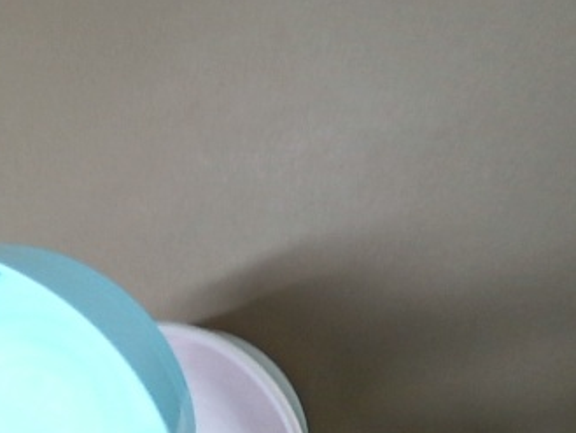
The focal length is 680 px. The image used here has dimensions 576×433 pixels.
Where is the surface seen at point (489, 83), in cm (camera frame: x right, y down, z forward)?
(8.0, -5.3, 27.9)

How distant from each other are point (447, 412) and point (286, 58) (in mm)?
166

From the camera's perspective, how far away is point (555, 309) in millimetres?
274

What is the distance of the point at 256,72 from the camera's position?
303 mm

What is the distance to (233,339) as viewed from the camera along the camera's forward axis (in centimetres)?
29.5

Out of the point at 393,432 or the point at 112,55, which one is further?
the point at 112,55

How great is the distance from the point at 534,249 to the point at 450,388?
0.066 m

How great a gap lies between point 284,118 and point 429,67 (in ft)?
0.210

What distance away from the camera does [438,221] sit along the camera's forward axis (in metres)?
0.285

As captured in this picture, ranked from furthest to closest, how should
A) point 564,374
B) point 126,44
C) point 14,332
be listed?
point 126,44, point 564,374, point 14,332

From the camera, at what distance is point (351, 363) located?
29.5 centimetres

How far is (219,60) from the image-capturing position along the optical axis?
307mm

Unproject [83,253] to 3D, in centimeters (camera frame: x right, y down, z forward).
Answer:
(-10.1, 1.8, 32.6)

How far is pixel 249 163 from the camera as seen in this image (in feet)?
0.999

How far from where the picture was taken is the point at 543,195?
0.275 meters

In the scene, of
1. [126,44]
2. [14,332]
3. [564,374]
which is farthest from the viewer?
[126,44]

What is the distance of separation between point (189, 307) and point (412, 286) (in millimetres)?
101

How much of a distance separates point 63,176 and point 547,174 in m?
0.218

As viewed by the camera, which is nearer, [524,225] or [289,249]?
[524,225]

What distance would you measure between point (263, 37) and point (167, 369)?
0.188 meters

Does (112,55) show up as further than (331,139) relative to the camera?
Yes

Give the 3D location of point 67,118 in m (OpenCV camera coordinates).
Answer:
(-0.108, -0.048, 0.327)

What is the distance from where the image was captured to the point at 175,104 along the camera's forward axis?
1.027 feet
